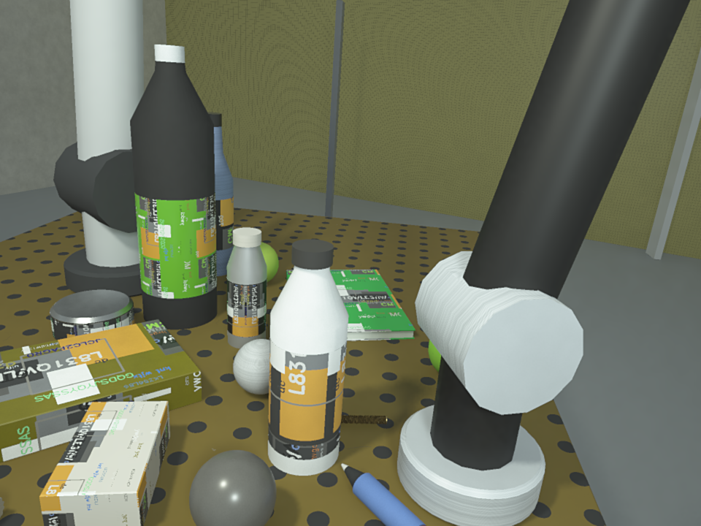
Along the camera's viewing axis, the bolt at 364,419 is 18.7 inches out.
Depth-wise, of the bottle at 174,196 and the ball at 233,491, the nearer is the ball.
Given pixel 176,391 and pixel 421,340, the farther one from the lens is pixel 421,340.
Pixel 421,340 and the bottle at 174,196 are 12.9 inches apart.
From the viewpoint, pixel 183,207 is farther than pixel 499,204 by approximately 9.3 inches.
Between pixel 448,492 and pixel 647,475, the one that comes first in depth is pixel 448,492.
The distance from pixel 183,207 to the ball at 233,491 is 13.4 inches.
